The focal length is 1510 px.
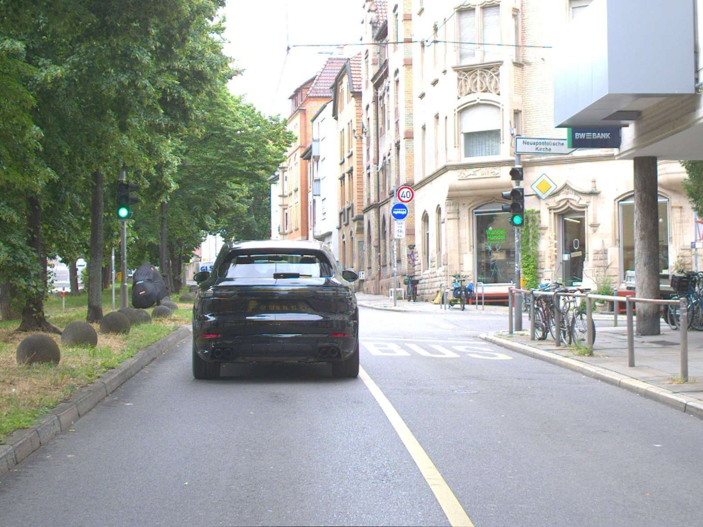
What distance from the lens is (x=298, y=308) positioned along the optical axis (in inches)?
660

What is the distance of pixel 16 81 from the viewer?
17.0 m

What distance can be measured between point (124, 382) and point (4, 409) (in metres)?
4.53

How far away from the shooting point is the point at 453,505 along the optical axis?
8.96 m

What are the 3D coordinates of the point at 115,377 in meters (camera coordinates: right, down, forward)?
(-2.57, 1.23, 16.37)

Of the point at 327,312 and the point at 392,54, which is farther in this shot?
the point at 392,54

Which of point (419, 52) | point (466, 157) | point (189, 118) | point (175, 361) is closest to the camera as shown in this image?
point (175, 361)

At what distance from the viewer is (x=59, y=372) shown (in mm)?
16036

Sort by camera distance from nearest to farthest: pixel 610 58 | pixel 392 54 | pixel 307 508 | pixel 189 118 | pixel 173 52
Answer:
pixel 307 508
pixel 173 52
pixel 610 58
pixel 189 118
pixel 392 54

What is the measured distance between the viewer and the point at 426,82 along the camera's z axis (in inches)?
2581

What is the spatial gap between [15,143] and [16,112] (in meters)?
0.47

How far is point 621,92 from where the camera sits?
75.6ft

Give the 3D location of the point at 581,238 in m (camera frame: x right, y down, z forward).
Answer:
(8.04, -0.88, 52.69)

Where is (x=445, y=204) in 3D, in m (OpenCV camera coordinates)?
(3.57, -2.22, 57.10)

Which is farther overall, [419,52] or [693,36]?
[419,52]

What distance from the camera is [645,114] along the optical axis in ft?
87.6

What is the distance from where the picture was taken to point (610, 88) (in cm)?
2388

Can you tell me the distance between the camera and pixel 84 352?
1867 centimetres

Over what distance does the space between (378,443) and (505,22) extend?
137ft

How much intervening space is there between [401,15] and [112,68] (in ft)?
163

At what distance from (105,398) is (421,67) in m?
52.0

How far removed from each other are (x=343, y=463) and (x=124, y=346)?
922cm
